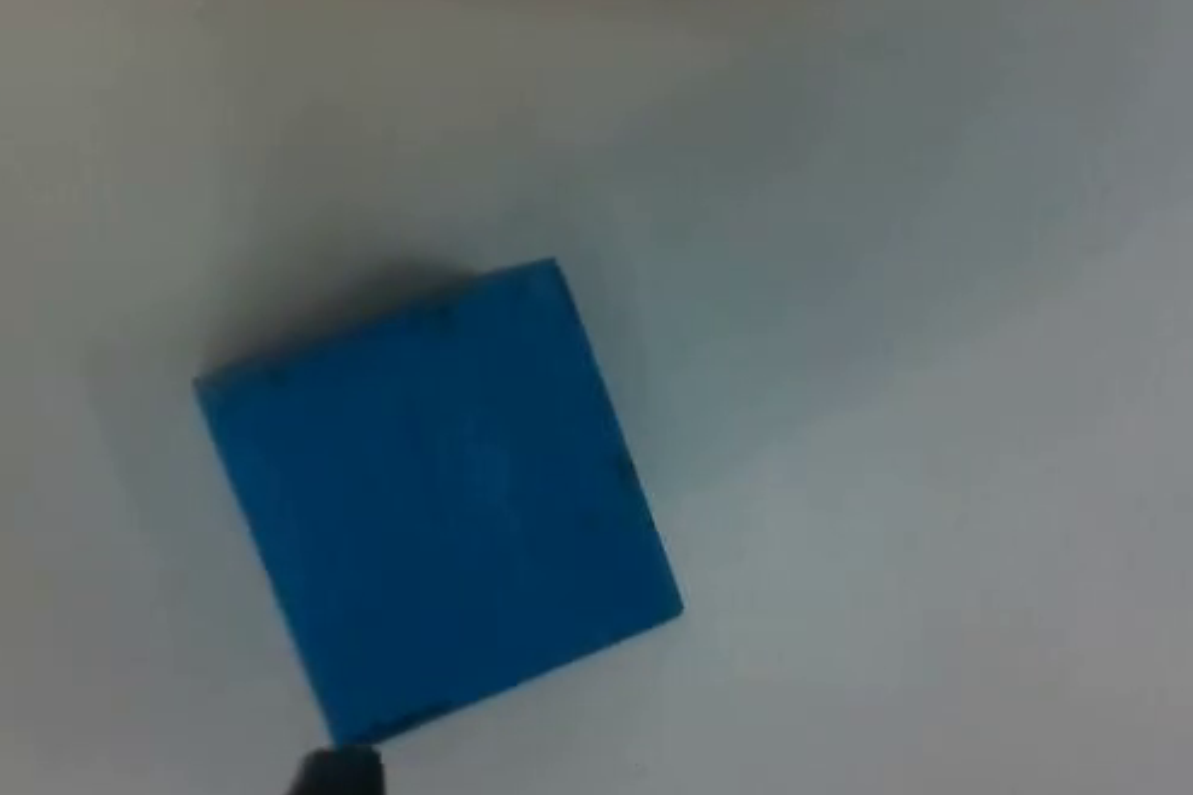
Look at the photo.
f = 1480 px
1. width of the blue cube?
Approximately 4.8 cm.
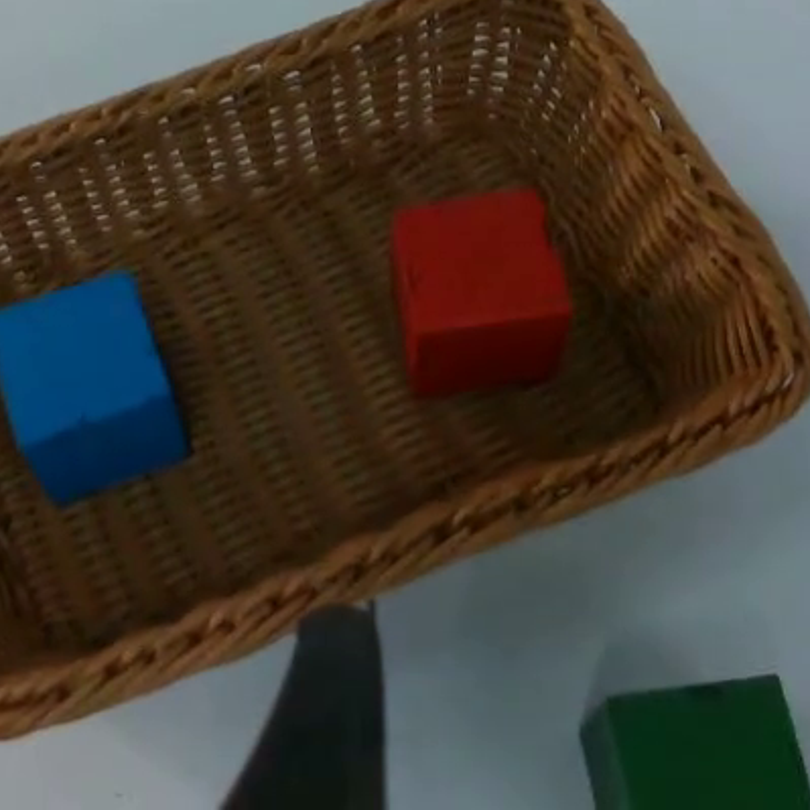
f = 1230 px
2. width of the red cube @ column 482, row 287?
Approximately 5.2 cm.
